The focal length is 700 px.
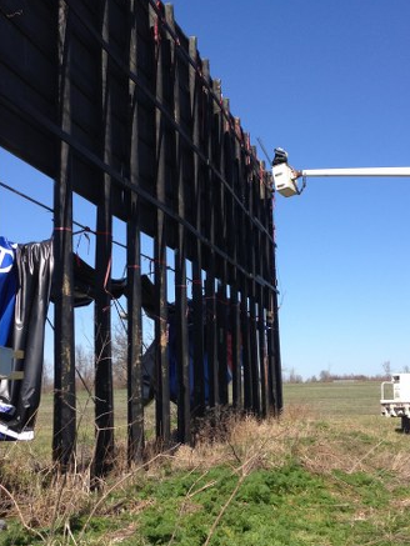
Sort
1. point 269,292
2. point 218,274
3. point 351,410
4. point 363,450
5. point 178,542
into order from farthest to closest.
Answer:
point 351,410 → point 269,292 → point 218,274 → point 363,450 → point 178,542

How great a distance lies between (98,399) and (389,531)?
3.21 m

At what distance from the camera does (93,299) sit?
348 inches

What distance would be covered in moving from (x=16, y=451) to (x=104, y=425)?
184 cm

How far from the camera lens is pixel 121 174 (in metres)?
9.50

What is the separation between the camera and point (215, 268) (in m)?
14.6

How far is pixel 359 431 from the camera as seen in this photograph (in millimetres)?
15441

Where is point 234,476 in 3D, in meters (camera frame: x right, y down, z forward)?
(0.32, 2.20, 7.68)

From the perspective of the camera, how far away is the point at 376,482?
27.8 ft

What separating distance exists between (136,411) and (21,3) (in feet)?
16.5

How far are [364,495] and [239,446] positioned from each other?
246 cm

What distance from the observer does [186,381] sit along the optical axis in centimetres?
1142

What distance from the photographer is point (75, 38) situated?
8.26 metres

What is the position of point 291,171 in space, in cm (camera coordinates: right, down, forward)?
(224, -261, 1792)

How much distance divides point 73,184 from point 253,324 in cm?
1036

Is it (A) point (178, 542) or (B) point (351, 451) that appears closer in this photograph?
(A) point (178, 542)

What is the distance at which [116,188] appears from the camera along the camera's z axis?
30.8 ft

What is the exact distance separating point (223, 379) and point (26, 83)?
841 cm

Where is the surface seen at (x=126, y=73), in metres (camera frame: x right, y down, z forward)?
(-1.05, -2.69, 9.32)

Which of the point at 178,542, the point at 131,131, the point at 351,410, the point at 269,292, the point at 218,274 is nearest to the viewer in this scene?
the point at 178,542

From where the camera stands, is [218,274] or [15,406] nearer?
[15,406]

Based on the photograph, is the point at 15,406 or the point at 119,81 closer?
the point at 15,406

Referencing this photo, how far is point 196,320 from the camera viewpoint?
1253cm
